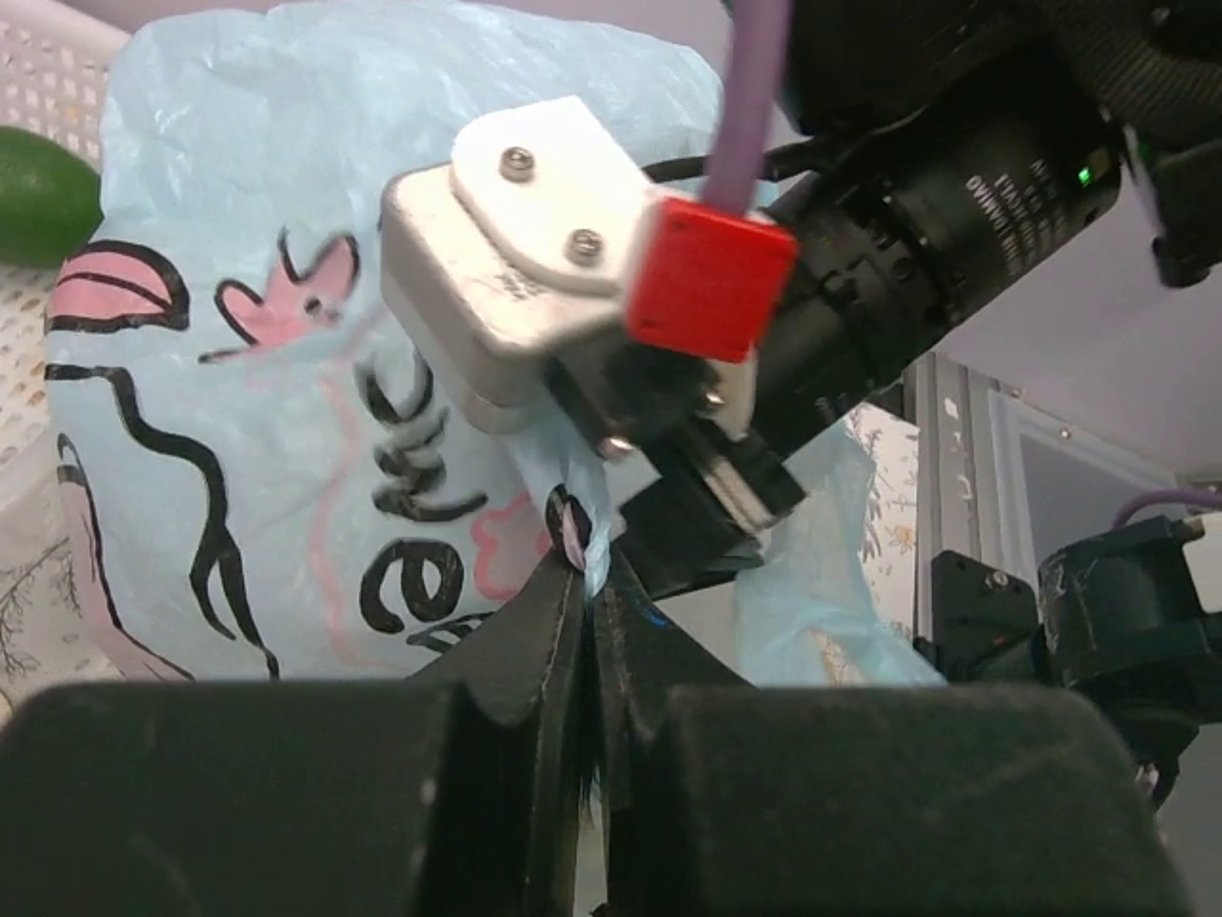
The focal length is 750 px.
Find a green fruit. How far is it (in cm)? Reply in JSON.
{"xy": [48, 186], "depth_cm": 35.4}
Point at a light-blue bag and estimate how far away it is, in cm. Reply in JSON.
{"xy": [218, 507], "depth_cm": 16.3}
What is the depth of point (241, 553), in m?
0.162
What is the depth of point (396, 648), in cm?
15.7
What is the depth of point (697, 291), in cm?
10.2
